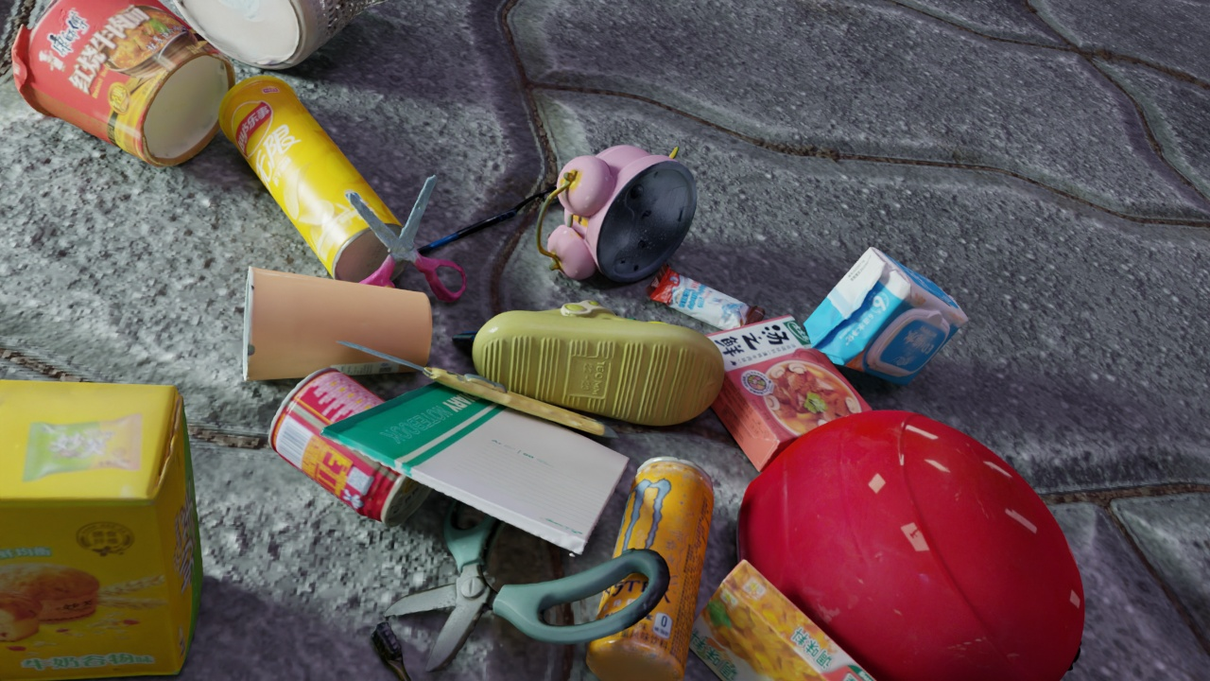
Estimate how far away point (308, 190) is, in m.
0.682
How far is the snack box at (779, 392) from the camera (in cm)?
71.0
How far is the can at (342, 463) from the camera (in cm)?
55.2
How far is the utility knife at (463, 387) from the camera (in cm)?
61.3
